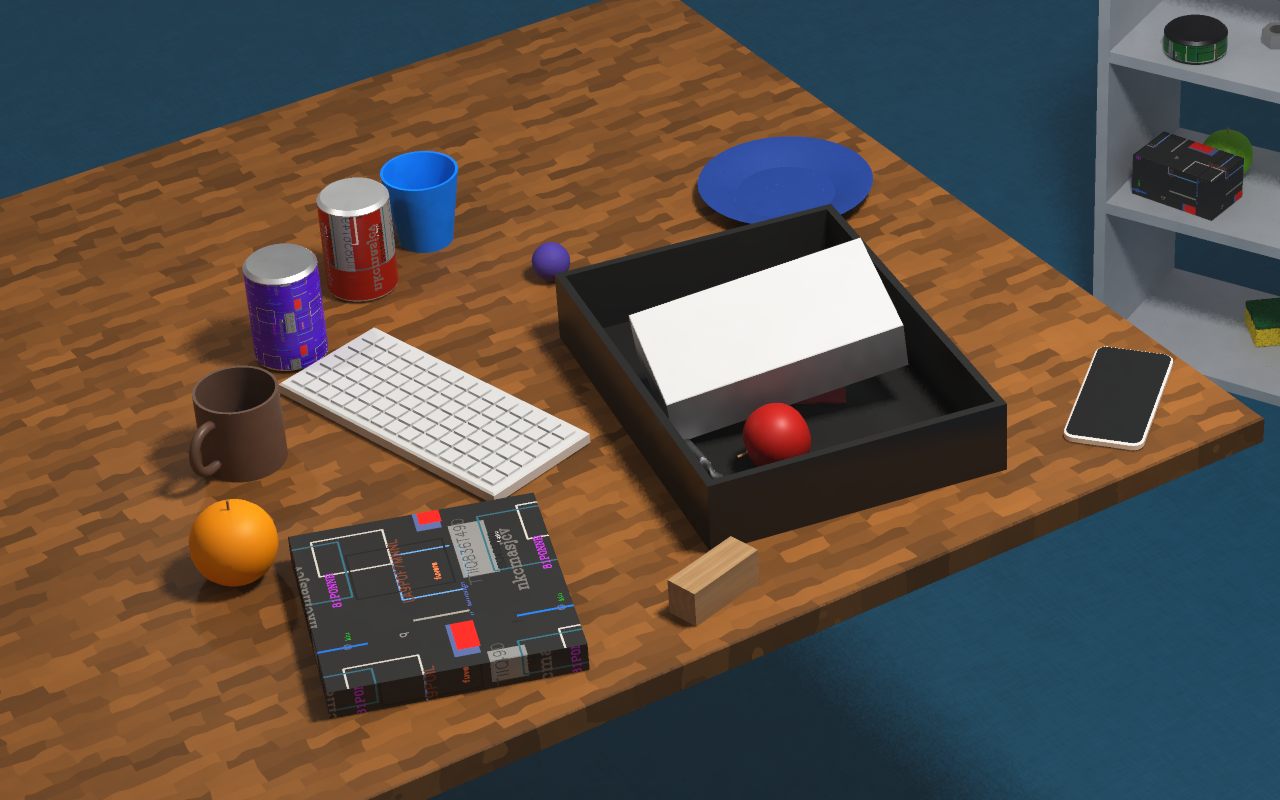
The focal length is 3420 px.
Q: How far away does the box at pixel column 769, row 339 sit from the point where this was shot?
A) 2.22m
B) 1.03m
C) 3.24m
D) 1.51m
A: C)
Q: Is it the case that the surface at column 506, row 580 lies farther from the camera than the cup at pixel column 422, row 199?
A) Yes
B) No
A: B)
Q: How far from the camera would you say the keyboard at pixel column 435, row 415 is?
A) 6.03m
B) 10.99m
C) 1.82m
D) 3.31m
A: D)
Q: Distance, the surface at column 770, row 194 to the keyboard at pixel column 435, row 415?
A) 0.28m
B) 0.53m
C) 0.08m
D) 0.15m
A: B)
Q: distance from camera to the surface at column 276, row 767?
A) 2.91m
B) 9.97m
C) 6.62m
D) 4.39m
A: A)
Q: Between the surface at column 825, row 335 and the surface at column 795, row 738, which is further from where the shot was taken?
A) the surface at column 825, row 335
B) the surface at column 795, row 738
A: B)
